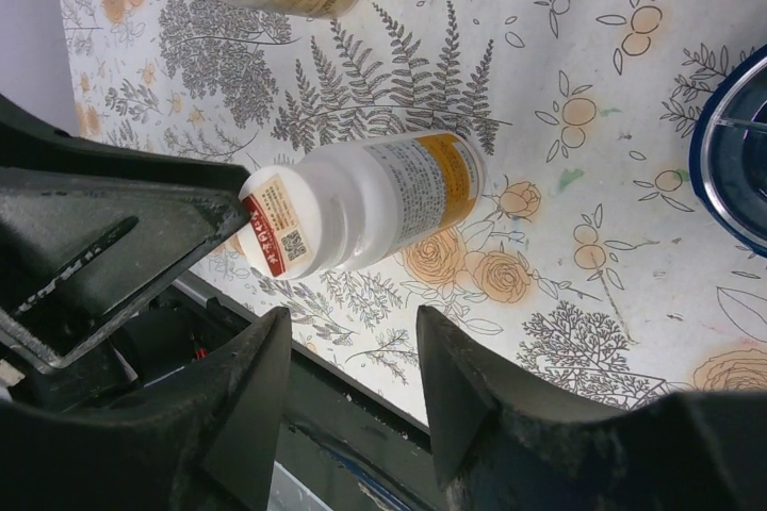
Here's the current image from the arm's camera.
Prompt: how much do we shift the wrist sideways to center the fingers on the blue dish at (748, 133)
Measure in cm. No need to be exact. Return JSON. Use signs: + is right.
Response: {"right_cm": 13}

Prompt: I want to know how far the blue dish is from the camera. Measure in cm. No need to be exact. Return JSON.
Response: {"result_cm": 14}

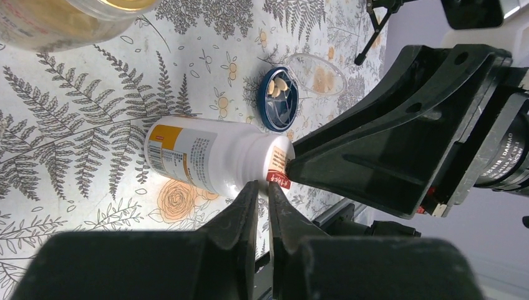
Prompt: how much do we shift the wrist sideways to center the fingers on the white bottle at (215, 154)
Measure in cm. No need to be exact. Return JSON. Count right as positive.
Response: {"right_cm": -3}

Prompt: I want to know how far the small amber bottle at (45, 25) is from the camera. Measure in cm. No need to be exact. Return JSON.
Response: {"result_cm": 10}

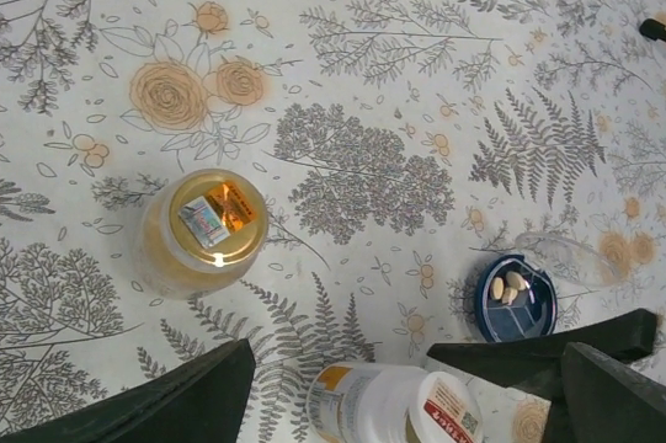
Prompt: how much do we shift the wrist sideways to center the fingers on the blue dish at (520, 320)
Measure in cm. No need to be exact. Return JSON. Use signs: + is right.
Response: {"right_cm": 8}

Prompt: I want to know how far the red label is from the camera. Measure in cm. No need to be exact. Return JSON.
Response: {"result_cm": 22}

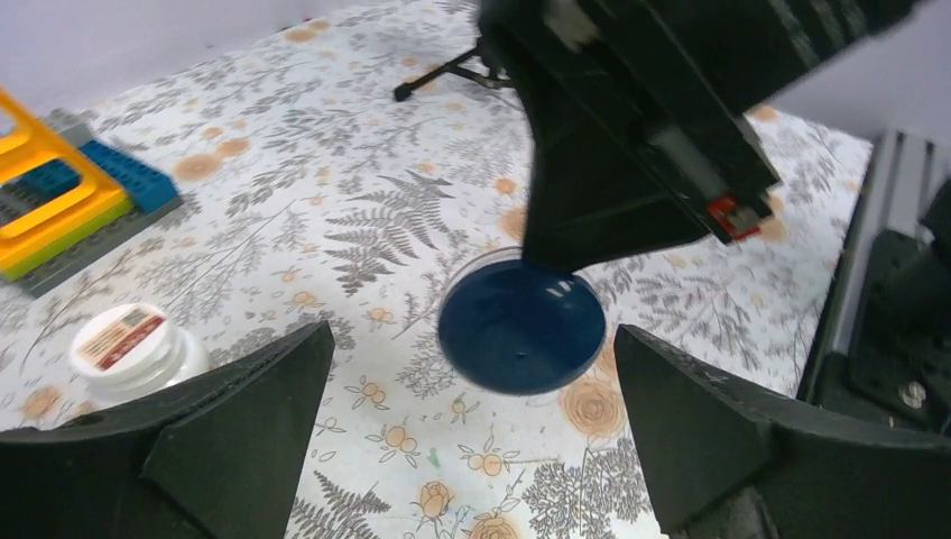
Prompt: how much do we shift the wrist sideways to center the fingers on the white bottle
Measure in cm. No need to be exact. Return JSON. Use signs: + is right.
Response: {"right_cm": -14}

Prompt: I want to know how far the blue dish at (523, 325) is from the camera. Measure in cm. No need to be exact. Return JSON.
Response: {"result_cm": 20}

